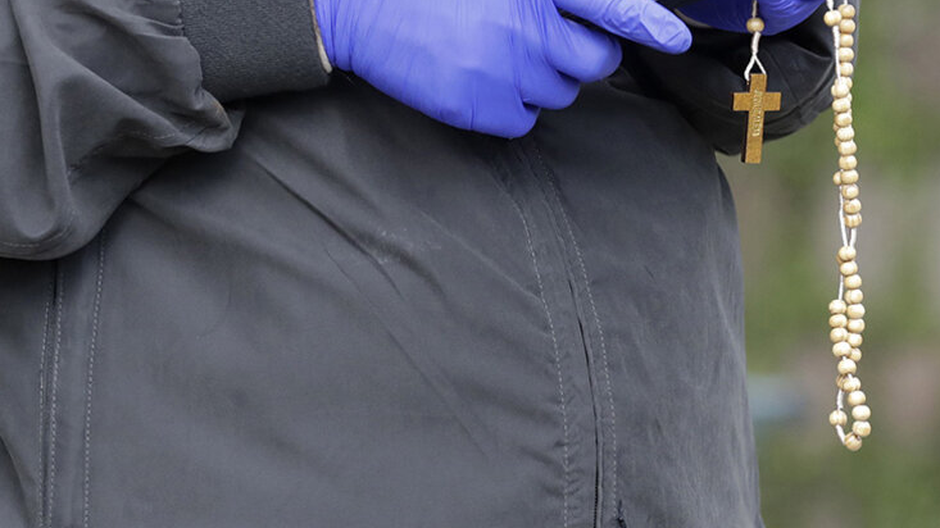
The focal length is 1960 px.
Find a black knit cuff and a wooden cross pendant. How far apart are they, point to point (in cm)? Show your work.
Black knit cuff: pixel (246, 1), depth ≈ 84.5 cm
Wooden cross pendant: pixel (755, 114), depth ≈ 96.4 cm
Gap in the image plane ≈ 23.4 cm
Depth gap = 96.4 - 84.5 = 11.9 cm
Straight-line distance = √(gap in the image plane² + depth gap²) = √(23.4² + 11.9²) = 26.3 cm
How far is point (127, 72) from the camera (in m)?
0.828
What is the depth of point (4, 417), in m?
0.846
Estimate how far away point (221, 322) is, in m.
0.855
